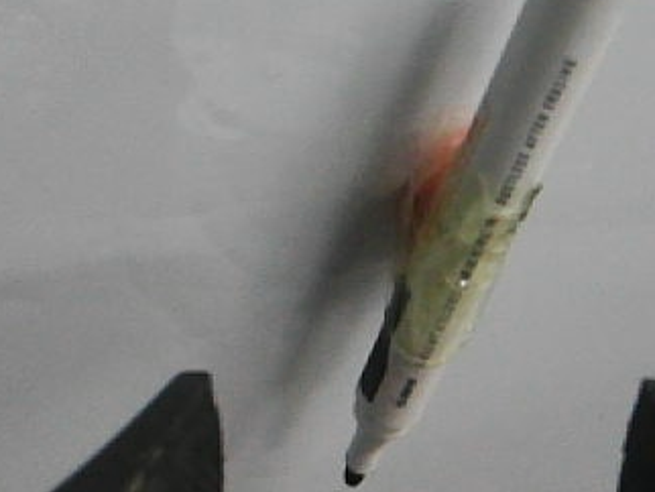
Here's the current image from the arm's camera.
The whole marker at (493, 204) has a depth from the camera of 16.8 centimeters.
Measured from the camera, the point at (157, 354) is 19.1 centimeters away.
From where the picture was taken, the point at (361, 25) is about 15.4 centimeters away.
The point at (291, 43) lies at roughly 15.1 centimeters from the camera.
